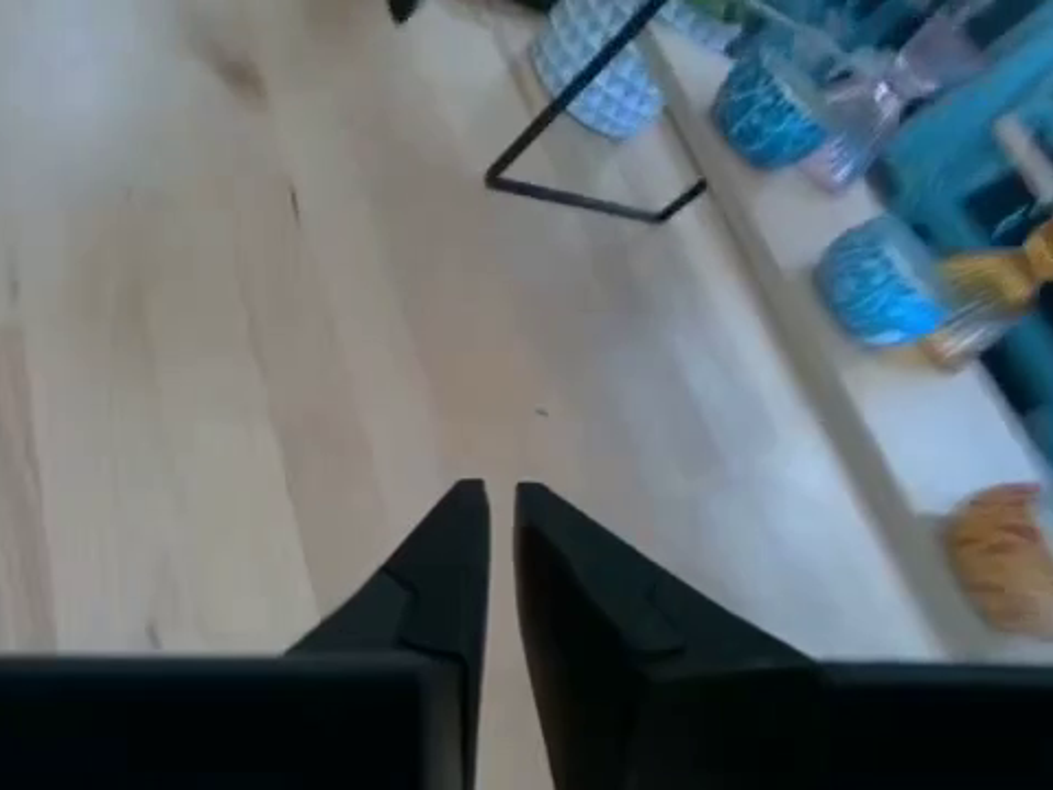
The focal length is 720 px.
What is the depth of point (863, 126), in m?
0.42
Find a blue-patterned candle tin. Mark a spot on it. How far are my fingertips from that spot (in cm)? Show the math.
Where the fingertips would meet: pixel (510, 515), depth ≈ 10.9 cm
Blue-patterned candle tin: pixel (874, 275), depth ≈ 32.6 cm
Forward = object depth − fingertip depth = 32.6 − 10.9 = 21.7 cm
Right of the fingertips ≈ 18.9 cm
Down from the fingertips ≈ -7.3 cm
Straight-line distance = √(forward² + right² + down²) = √(21.7² + 18.9² + (-7.3)²) = 29.7 cm
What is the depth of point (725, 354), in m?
0.57
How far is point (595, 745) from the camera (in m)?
0.07
